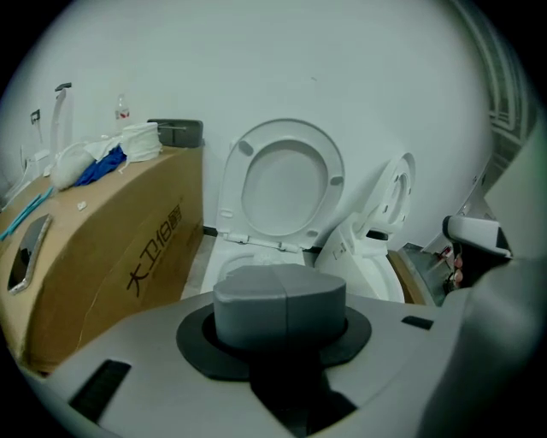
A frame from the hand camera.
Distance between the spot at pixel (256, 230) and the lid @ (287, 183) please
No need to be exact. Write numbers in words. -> One hundred eighty millimetres.
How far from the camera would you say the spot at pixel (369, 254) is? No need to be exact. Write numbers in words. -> Six hundred sixty-two millimetres.
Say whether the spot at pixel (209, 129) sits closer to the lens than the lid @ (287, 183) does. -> Nope.
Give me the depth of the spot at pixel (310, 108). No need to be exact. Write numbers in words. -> Four hundred thirty-four millimetres.
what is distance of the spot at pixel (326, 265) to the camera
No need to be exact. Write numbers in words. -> Eight hundred eight millimetres.
